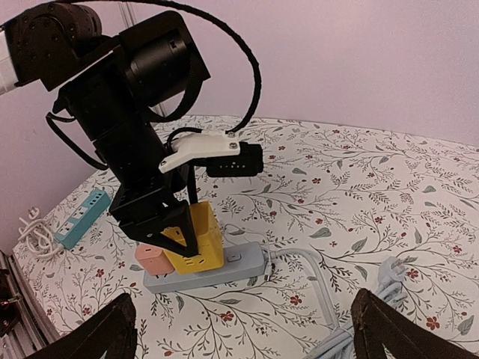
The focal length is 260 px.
Suppose the robot is aiming for the strip at column 241, row 265 but is positioned above the pink plug at column 152, row 260 by mistake. To fix this, should it move right or left? Right.
For someone standing across from the camera and looking straight back at it, is the strip at column 241, row 265 to the left or right of the pink plug at column 152, row 260? Left.
